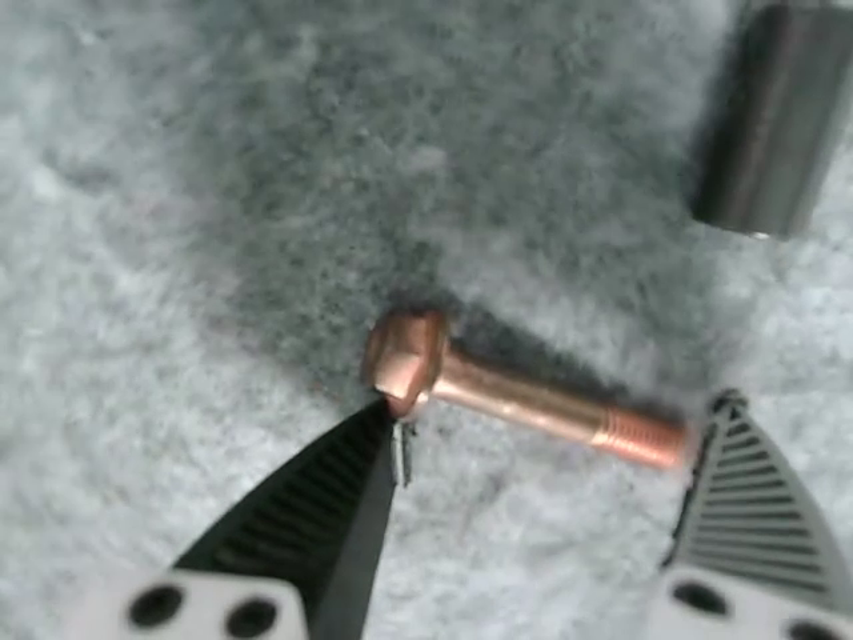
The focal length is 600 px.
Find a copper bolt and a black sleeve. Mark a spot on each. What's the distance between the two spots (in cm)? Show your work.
Copper bolt: pixel (513, 402), depth ≈ 11.3 cm
Black sleeve: pixel (775, 128), depth ≈ 10.0 cm
Offset across the image ≈ 6.2 cm
Depth offset = 11.3 − 10.0 = 1.3 cm
Distance = √(offset across the image² + depth offset²) = √(6.2² + 1.3²) = 6.3 cm
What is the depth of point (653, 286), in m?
0.113
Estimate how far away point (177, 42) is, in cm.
9.4
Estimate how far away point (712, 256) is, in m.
0.112
